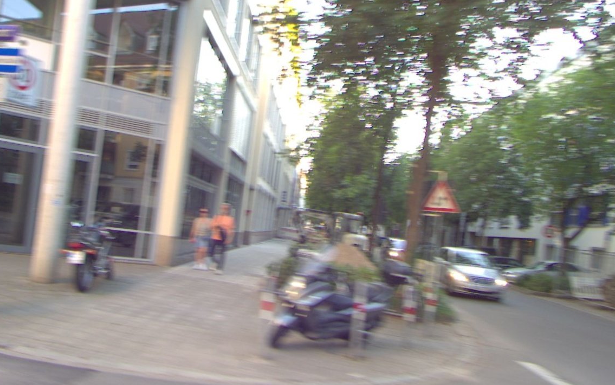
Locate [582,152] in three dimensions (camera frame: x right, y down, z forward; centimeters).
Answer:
(1183, -163, 2463)

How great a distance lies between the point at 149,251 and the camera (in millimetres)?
14063

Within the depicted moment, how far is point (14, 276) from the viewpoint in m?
8.38

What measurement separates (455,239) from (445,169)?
2627 cm

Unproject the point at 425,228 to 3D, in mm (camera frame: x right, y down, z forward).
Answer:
(2972, 888, 14074)

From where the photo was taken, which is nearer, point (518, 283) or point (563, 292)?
point (563, 292)

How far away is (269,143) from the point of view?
111 ft

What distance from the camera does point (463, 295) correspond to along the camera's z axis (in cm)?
1868

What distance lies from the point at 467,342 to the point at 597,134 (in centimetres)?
1731

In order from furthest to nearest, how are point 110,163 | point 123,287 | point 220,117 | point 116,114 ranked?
point 110,163 → point 220,117 → point 116,114 → point 123,287

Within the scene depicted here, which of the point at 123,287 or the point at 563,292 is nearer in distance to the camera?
the point at 123,287

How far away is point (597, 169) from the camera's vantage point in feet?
78.7

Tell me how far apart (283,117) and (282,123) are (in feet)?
1.27

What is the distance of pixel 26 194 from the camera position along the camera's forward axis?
14.1 m

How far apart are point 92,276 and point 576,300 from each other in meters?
21.7

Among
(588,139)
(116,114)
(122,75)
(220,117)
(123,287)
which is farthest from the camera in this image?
(588,139)

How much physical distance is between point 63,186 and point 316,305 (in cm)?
479

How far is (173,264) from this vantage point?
526 inches

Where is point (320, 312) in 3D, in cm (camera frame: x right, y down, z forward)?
(16, 154, 710)

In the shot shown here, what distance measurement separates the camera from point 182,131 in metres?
13.2

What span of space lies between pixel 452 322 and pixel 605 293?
16057 mm

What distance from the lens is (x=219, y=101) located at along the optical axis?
17.4 meters

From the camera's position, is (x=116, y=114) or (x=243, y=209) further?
(x=243, y=209)
